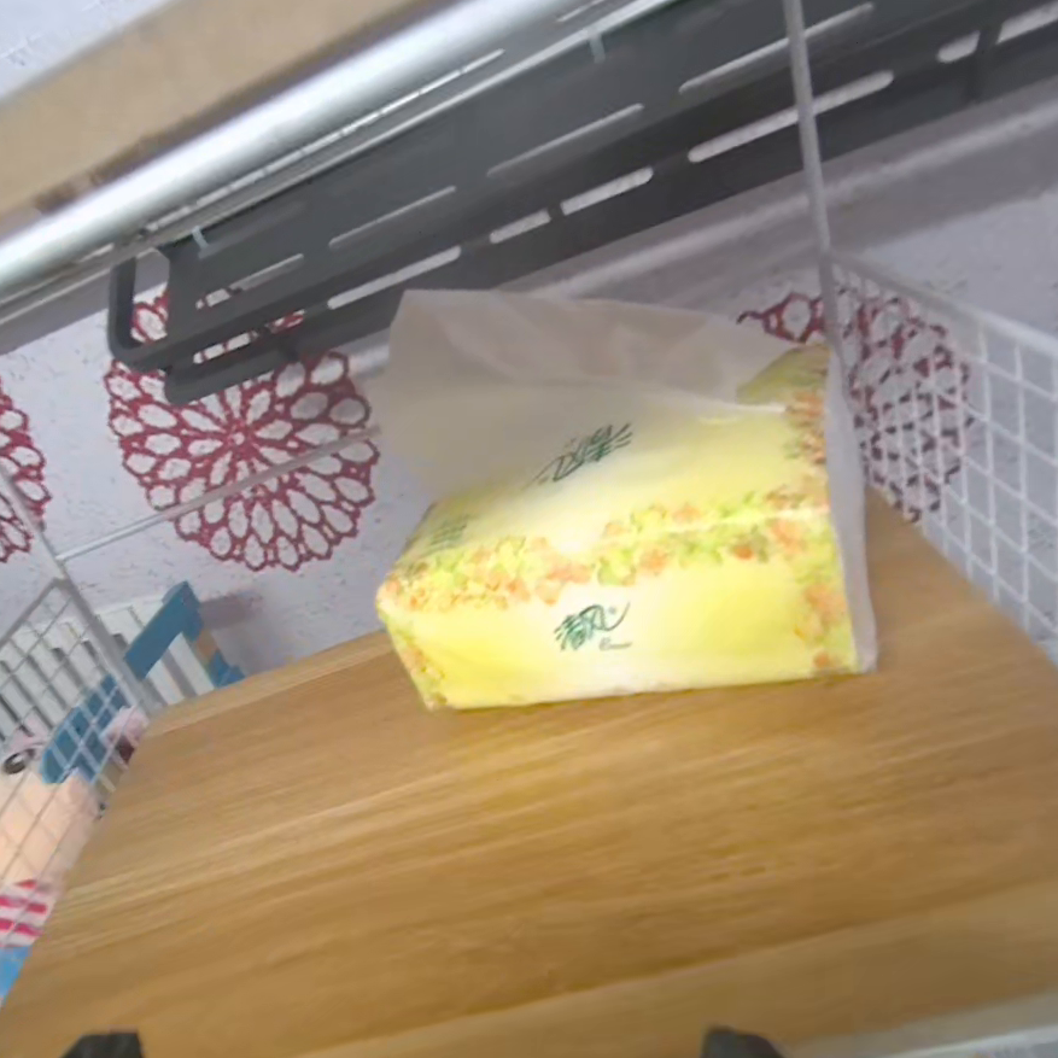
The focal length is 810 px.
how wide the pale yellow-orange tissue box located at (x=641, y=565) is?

approximately 11 centimetres

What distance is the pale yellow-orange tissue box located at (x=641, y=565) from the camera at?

approximately 20 centimetres

